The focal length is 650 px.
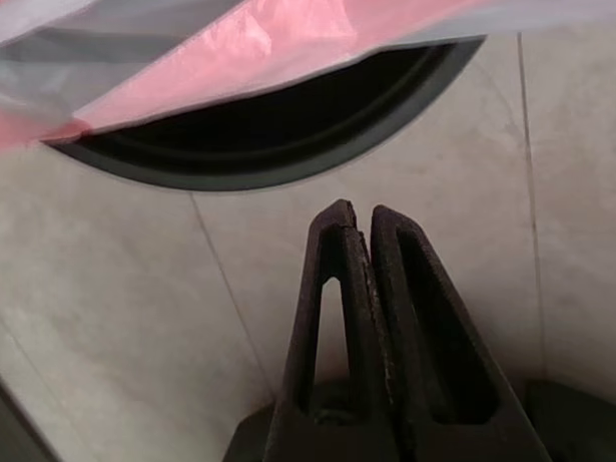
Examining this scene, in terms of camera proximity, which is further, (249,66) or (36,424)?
(36,424)

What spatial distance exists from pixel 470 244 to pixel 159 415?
1.538 ft

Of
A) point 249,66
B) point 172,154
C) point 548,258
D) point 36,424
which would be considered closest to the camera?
point 249,66

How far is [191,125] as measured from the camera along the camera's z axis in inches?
10.93

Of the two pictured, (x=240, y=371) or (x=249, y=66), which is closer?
(x=249, y=66)

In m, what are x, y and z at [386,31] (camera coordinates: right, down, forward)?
(0.020, -0.051, 0.168)

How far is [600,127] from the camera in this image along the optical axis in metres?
0.496

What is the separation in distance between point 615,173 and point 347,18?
0.418 meters

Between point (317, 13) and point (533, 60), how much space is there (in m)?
0.353

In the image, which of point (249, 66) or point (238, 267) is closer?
point (249, 66)

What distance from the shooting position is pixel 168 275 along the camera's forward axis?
26.85 inches

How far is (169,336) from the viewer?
734mm

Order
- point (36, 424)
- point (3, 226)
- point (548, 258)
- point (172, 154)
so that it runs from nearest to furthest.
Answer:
1. point (172, 154)
2. point (548, 258)
3. point (3, 226)
4. point (36, 424)

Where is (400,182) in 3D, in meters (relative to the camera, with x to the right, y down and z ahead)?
(0.080, -0.041, 0.562)

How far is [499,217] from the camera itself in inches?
22.08

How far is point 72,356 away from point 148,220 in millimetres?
254

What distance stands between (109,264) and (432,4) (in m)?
0.591

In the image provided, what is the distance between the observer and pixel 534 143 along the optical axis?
0.515 meters

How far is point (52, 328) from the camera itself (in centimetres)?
77.2

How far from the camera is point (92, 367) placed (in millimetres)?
797

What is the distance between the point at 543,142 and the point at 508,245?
0.103m

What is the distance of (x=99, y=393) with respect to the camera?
82.3cm

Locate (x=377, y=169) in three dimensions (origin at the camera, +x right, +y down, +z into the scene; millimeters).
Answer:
(59, -52, 560)
